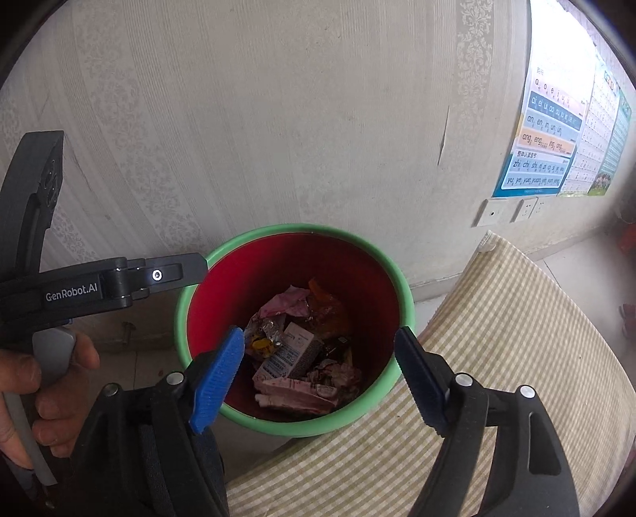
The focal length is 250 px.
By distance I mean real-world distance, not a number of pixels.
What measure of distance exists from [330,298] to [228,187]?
0.236m

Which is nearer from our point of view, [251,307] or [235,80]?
[235,80]

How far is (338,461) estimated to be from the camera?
165 millimetres

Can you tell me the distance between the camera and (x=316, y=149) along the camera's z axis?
325mm

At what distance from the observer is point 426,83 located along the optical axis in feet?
0.838

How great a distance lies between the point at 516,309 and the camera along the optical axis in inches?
9.14

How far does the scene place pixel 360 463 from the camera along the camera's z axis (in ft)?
0.530

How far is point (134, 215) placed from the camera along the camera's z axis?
0.327 m

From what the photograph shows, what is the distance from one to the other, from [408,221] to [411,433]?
0.405m

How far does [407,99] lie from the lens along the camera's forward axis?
27.6 centimetres

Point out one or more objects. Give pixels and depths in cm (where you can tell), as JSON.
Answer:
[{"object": "yellow checked cloth", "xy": [496, 338], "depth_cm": 21.6}, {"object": "poster", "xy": [548, 131]}, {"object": "carton", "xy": [294, 396], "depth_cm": 28.3}]

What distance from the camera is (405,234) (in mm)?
510

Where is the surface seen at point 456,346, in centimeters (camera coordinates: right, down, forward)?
(14.7, 8.3, 22.0)

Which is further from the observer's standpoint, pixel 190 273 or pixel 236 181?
pixel 236 181

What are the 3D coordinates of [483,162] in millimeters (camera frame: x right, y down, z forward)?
(335, -214, 380)

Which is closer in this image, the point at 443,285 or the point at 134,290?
the point at 134,290

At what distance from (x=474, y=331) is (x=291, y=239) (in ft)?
0.839

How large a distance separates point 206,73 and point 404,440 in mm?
447
